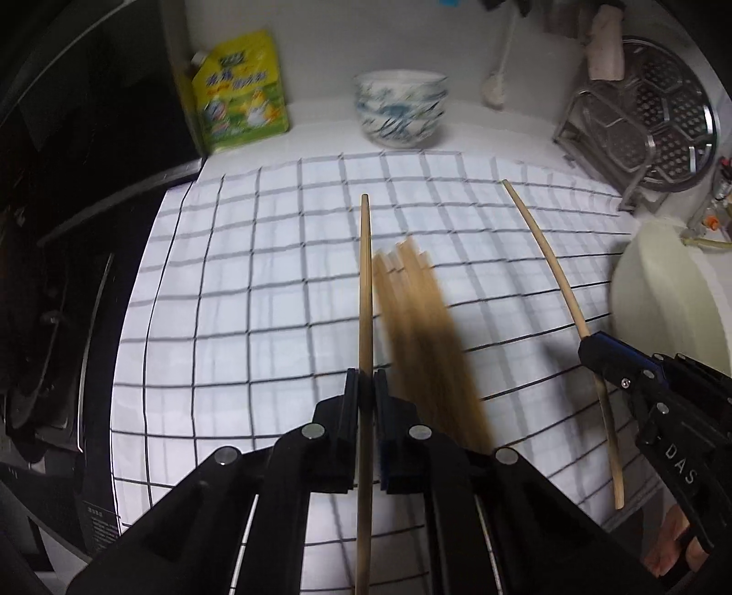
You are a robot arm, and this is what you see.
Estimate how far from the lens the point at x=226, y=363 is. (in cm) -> It's 18.5 centimetres away.
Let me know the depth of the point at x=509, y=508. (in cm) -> I'd estimate 4.7 centimetres.
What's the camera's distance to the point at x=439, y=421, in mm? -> About 172 millimetres from the camera.
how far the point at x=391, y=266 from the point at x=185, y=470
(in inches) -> Somewhere around 9.0 inches.
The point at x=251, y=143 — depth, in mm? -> It's roughly 338 millimetres from the lens.
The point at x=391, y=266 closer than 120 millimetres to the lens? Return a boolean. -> false
